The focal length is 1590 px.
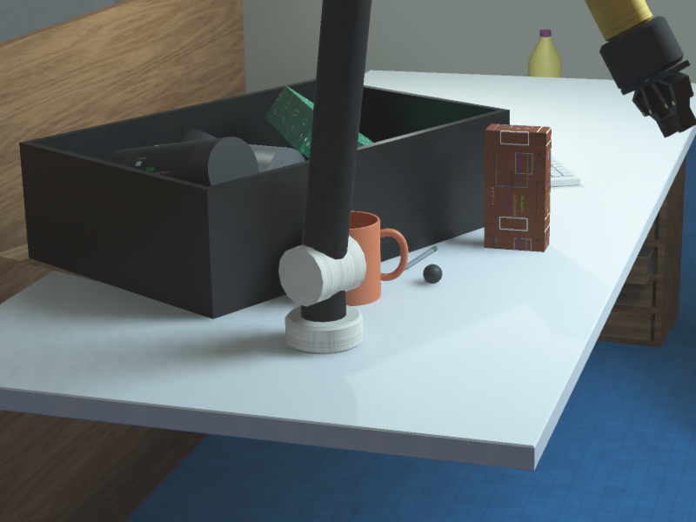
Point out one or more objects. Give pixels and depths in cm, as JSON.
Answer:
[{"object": "box", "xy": [517, 187], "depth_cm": 225.1}]

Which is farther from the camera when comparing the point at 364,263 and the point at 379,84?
the point at 379,84

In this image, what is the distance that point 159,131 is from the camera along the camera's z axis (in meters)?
2.402

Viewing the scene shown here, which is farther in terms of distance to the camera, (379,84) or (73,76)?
(379,84)

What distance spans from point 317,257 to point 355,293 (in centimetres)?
20.3

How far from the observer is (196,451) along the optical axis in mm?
3574

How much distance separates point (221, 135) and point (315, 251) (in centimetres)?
67.0

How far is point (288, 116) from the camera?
2.373 metres

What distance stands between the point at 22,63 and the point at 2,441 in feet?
2.139

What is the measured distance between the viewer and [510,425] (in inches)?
66.31

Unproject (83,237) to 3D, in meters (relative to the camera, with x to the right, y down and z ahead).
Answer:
(-0.363, -0.032, 2.180)

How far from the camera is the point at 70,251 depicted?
2.208m

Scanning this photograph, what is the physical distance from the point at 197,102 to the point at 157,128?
1077 millimetres

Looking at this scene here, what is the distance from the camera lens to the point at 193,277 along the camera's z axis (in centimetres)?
202.8

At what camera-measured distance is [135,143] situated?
7.782ft

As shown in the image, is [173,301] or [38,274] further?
[38,274]

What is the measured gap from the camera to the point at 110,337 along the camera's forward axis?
1.965 m

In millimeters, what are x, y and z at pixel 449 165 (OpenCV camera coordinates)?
(147, -138, 2301)
